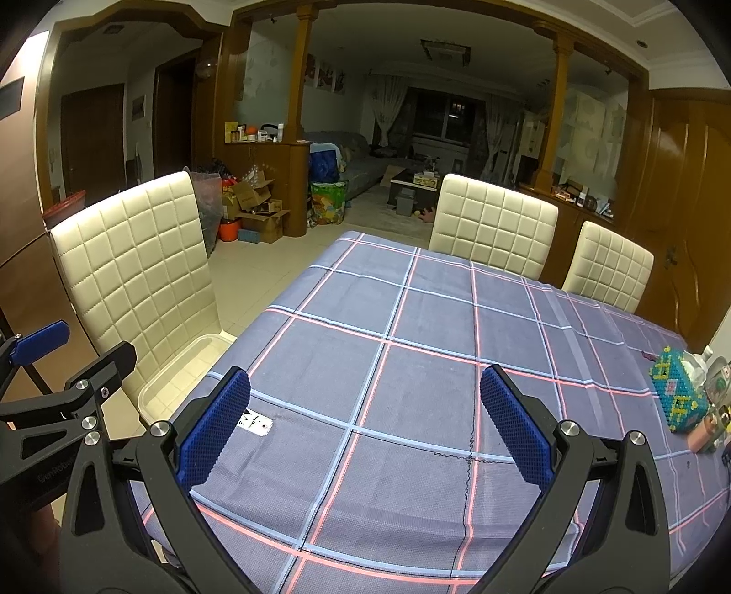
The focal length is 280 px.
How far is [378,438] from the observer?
0.294 meters

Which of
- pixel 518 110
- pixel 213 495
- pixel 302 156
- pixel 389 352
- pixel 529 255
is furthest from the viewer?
pixel 518 110

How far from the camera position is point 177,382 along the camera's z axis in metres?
0.618

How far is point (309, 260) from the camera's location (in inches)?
85.98

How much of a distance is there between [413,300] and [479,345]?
15.4cm

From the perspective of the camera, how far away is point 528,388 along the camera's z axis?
0.370 m

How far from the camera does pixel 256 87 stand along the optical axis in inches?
79.43

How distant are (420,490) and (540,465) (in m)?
0.241

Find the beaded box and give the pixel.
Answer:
(678, 395)

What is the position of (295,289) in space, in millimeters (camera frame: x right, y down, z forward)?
(-130, -7, 524)

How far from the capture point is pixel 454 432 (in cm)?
30.7

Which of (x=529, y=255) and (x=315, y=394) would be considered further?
(x=529, y=255)

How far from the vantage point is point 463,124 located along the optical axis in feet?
15.973

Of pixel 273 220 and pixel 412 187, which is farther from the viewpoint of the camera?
pixel 412 187

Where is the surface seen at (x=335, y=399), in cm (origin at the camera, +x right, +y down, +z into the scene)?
(-3.7, 13.4, 33.5)

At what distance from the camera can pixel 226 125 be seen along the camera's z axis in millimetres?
2086

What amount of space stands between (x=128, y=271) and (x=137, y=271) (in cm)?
2.5

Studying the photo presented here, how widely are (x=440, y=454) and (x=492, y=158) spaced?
19.403ft
